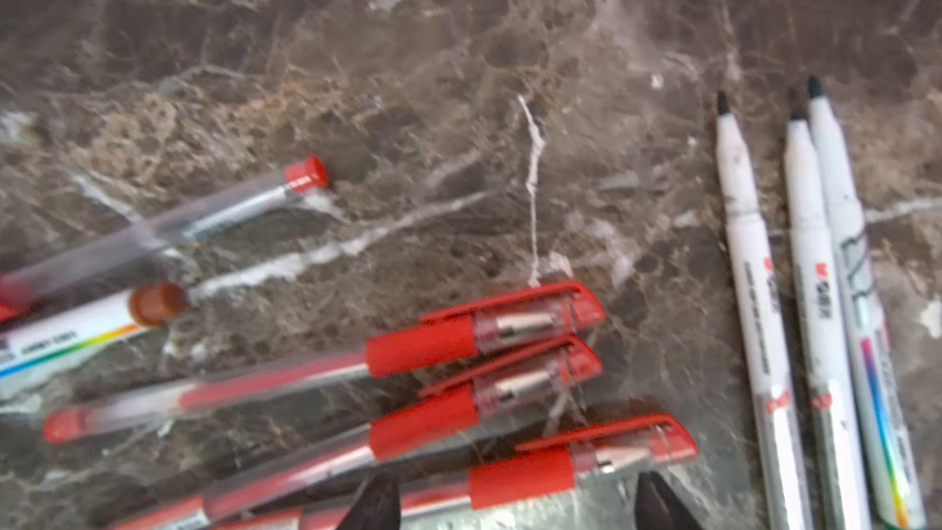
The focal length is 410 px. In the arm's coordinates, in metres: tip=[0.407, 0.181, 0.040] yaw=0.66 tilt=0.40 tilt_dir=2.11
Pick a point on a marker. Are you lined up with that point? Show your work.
Marker: at (881, 416)
Spot straight below the gripper: (507, 421)
Error right in the picture ≈ 0.109 m
Error up in the picture ≈ -0.003 m
Picture right, in the arm's axes = (cos(yaw), sin(yaw)) = (cos(0.66), sin(0.66)) = (0.790, 0.613)
Picture up, in the arm's axes = (-sin(yaw), cos(yaw)) = (-0.613, 0.790)
Move = error right · picture right + error up · picture up = 0.109 · (0.790, 0.613) + (-0.003) · (-0.613, 0.790) = (0.088, 0.064) m
Target = tip + move = (0.407, 0.181) + (0.088, 0.064) = (0.495, 0.245) m
Length of the move = √(0.088² + 0.064²) = 0.109 m
Lined up (within 0.02 m)? 0.109 ≥ 0.02, so no
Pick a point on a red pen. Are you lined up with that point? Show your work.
Red pen: at (541, 370)
Spot straight below the gripper: (507, 421)
Error right in the picture ≈ 0.009 m
Error up in the picture ≈ 0.013 m
Picture right, in the arm's axes = (cos(yaw), sin(yaw)) = (cos(0.66), sin(0.66)) = (0.790, 0.613)
Picture up, in the arm's axes = (-sin(yaw), cos(yaw)) = (-0.613, 0.790)
Move = error right · picture right + error up · picture up = 0.009 · (0.790, 0.613) + 0.013 · (-0.613, 0.790) = (-0.001, 0.016) m
Target = tip + move = (0.407, 0.181) + (-0.001, 0.016) = (0.406, 0.197) m
Length of the move = √((-0.001)² + 0.016²) = 0.016 m
Lined up (within 0.02 m)? 0.016 < 0.02, so yes
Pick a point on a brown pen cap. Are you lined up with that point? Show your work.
Brown pen cap: at (156, 301)
Spot straight below the gripper: (507, 421)
Error right in the picture ≈ -0.090 m
Error up in the picture ≈ 0.032 m
Picture right, in the arm's axes = (cos(yaw), sin(yaw)) = (cos(0.66), sin(0.66)) = (0.790, 0.613)
Picture up, in the arm's axes = (-sin(yaw), cos(yaw)) = (-0.613, 0.790)
Move = error right · picture right + error up · picture up = -0.090 · (0.790, 0.613) + 0.032 · (-0.613, 0.790) = (-0.091, -0.030) m
Target = tip + move = (0.407, 0.181) + (-0.091, -0.030) = (0.316, 0.151) m
Length of the move = √((-0.091)² + (-0.030)²) = 0.096 m
Lined up (within 0.02 m)? 0.096 ≥ 0.02, so no
